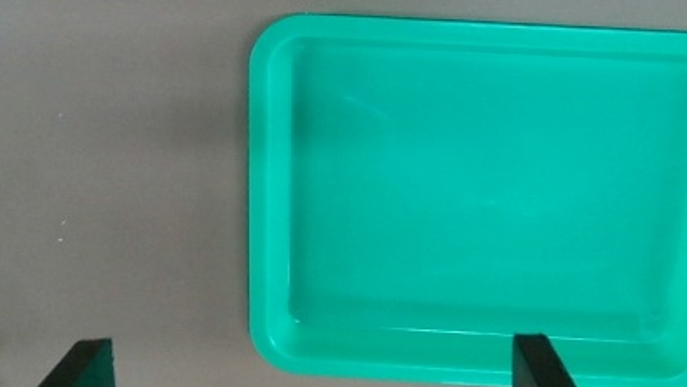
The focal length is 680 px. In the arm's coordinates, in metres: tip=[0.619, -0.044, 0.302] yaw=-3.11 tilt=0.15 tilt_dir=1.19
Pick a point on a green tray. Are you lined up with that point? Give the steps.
Green tray: pixel (468, 185)
Going straight down, the gripper lands at: (364, 76)
Offset right in the image ≈ 0.073 m
Offset up in the image ≈ -0.079 m
Image right, in the arm's axes = (cos(yaw), sin(yaw)) = (cos(-3.11), sin(-3.11)) = (-1.000, -0.032)
Image up, in the arm's axes = (-sin(yaw), cos(yaw)) = (0.032, -1.000)
Move = offset right × image right + offset up × image up = 0.073 × (-1.000, -0.032) + (-0.079) × (0.032, -1.000) = (-0.076, 0.077) m
New position = tip + move = (0.619, -0.044) + (-0.076, 0.077) = (0.543, 0.033) m
Length of the move = √((-0.076)² + 0.077²) = 0.108 m
Lined up (within 0.02 m)? 0.108 ≥ 0.02, so no
